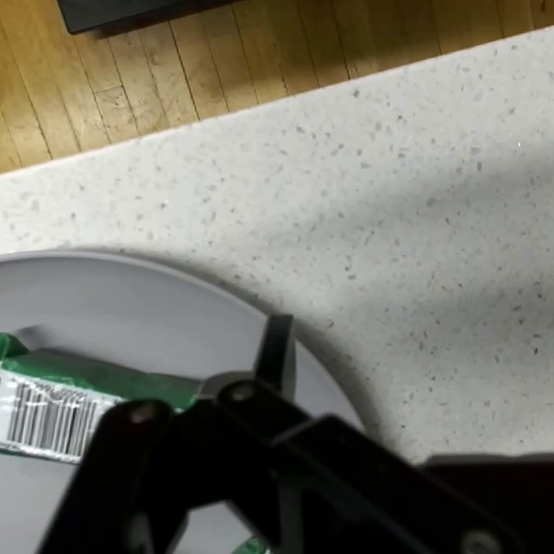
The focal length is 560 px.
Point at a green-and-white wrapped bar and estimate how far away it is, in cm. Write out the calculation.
Pixel: (55, 416)
Edge pixels: (64, 463), (90, 357)
Size in pixels = √((90 - 64)² + (463 - 357)²) = 109 px
True size ≈ 4.3 cm
Distance from the camera = focal length × true size / size in pixels = 560 × 4.3 / 109 = 22.1 cm
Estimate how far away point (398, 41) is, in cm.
106.6
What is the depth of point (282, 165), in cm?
23.1
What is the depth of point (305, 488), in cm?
9.0
